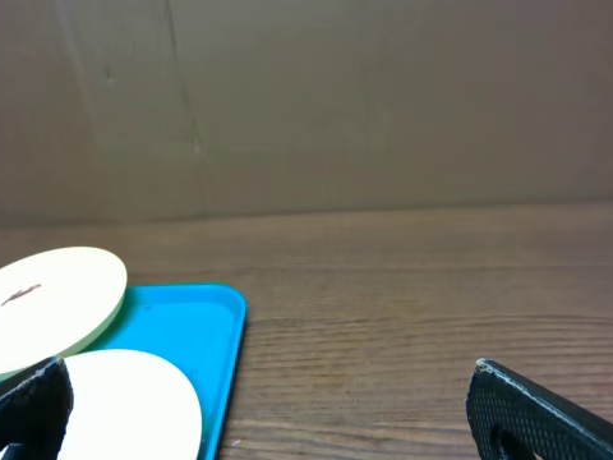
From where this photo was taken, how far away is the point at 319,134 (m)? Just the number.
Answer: 0.567
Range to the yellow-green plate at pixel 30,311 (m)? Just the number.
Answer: 0.417
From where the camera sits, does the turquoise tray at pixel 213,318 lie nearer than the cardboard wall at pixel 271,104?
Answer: Yes
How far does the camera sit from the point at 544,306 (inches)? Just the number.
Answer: 15.8
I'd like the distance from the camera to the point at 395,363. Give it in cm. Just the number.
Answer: 34.3
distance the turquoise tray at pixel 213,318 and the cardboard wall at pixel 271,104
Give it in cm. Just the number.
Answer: 29.8
